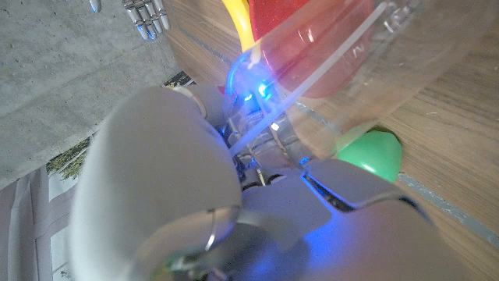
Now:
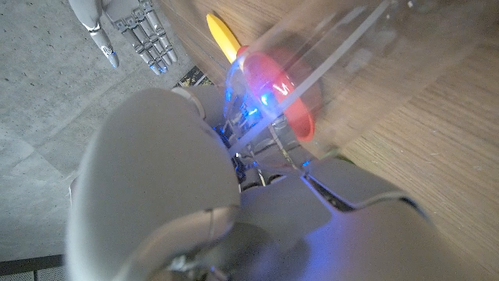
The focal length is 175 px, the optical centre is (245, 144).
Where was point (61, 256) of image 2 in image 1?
out of view
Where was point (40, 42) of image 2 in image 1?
out of view
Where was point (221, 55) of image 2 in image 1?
[217, 37]
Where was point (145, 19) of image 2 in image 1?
out of view
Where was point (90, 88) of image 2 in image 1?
[50, 73]
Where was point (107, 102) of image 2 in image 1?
[70, 94]
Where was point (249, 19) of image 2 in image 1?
out of view
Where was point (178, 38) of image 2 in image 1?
[166, 38]
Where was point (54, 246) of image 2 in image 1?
out of view
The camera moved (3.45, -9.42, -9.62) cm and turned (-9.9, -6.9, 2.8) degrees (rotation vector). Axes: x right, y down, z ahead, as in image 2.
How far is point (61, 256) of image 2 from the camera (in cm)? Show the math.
Match in image 1: out of view, so can't triangulate
Depth ≈ 126.1 cm
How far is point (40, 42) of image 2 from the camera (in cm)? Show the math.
Match in image 1: out of view, so can't triangulate
Depth ≈ 60.9 cm
